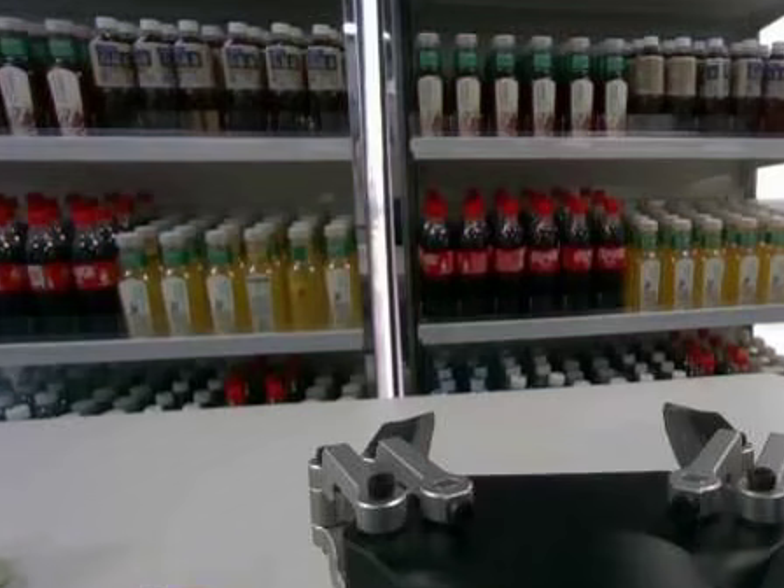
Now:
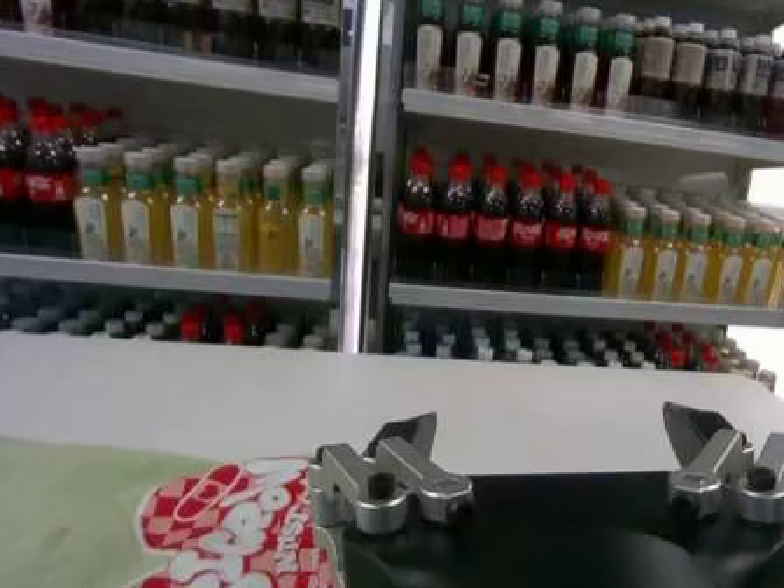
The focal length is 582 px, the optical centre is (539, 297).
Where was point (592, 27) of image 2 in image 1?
[583, 55]
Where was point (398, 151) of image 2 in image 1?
[411, 197]
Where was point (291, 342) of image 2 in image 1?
[330, 393]
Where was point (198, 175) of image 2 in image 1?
[228, 246]
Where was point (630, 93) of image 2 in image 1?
[628, 113]
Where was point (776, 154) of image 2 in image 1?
[778, 152]
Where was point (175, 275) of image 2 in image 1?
[215, 343]
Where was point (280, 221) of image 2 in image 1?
[309, 278]
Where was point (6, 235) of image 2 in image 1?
[60, 324]
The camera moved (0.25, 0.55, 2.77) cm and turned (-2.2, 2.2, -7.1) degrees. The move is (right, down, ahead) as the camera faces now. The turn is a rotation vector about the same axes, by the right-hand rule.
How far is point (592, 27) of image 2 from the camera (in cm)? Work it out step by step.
Match in image 1: (583, 55)
Lens distortion: small
Corrected for the turn = (583, 55) rotated by (2.2, -2.2, 7.1) degrees = (593, 35)
Shift in y = 35 − 27 = 8 px, too small to triangulate
Estimated depth ≈ 108.6 cm
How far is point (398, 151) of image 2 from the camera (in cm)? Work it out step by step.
Match in image 1: (411, 197)
Lens distortion: small
Corrected for the turn = (411, 197) rotated by (2.2, -2.2, 7.1) degrees = (401, 156)
Shift in y = 156 − 151 = 5 px, too small to triangulate
Estimated depth ≈ 103.1 cm
